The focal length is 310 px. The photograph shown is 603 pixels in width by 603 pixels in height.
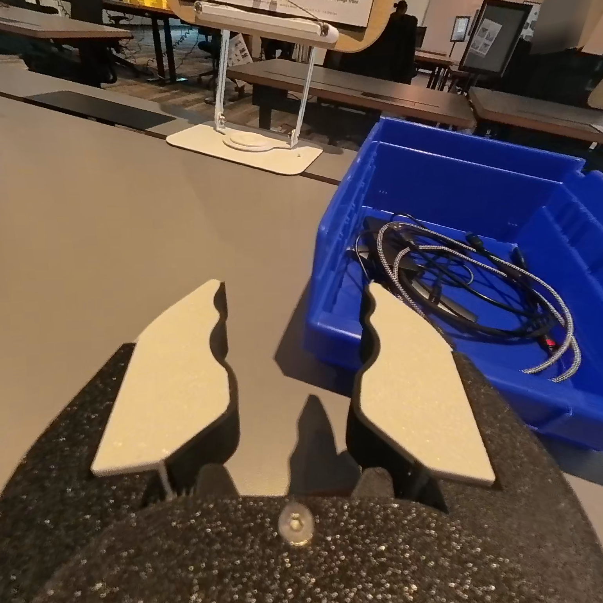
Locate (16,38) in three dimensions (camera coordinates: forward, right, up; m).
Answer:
(1.907, -1.749, 1.615)

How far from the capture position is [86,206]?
0.326 metres

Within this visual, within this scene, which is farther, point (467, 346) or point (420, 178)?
point (420, 178)

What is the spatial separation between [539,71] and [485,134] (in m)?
0.781

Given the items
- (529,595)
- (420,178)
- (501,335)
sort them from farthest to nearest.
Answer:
(420,178) → (501,335) → (529,595)

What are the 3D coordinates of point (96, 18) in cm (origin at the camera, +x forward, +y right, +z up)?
(235.8, -155.0, 212.9)

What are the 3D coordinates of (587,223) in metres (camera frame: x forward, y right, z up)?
(0.287, 0.254, 0.069)

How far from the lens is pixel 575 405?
16.2cm

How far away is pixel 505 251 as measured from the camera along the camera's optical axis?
14.70 inches

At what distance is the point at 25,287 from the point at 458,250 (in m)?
0.408

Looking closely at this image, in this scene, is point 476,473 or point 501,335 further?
point 501,335

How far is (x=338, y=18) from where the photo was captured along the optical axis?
431mm

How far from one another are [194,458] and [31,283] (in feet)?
0.843

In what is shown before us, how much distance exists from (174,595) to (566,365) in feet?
0.993

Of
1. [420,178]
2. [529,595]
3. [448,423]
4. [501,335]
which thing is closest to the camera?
[529,595]

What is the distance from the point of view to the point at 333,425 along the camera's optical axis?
0.189 m

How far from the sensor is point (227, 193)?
1.282 feet

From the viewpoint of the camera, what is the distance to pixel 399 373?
0.264 feet

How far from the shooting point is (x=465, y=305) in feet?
0.948

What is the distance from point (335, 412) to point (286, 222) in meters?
0.230

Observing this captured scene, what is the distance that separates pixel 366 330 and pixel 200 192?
0.349 metres

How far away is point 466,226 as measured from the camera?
38.9 cm

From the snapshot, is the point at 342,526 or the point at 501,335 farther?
the point at 501,335
